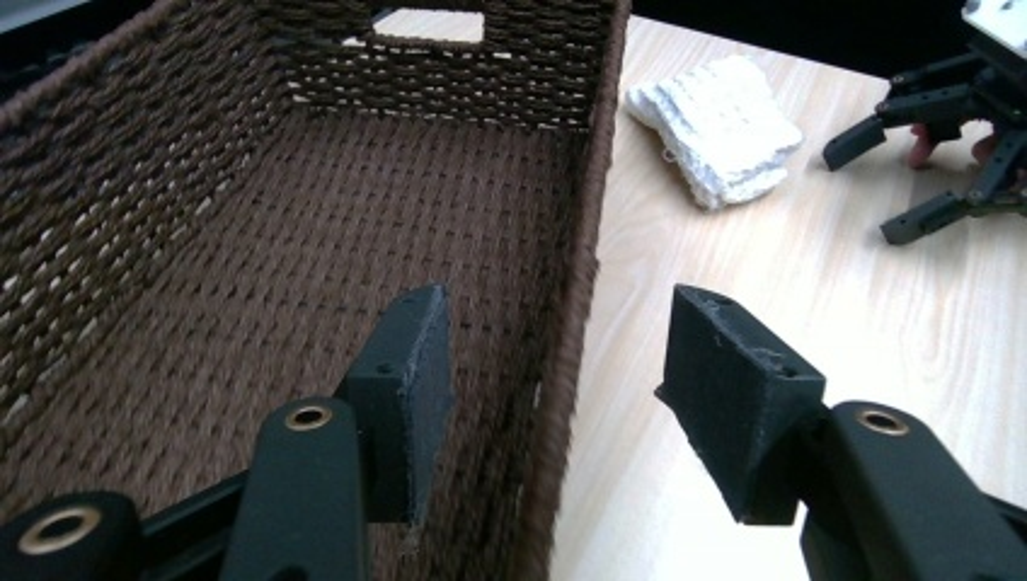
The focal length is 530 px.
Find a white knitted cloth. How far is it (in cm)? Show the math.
Position in the image: (725, 129)
Endpoints: (685, 76), (761, 194)
Apparent span = √((761 - 685)² + (194 - 76)²) = 140 px
Actual span ≈ 10.0 cm
Distance = focal length · actual span / apparent span = 530 · 10.0 / 140 = 37.9 cm
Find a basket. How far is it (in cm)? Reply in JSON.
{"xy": [277, 163], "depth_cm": 38.5}
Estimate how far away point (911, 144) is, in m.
0.408
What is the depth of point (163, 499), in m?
0.237
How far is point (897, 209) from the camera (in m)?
0.363
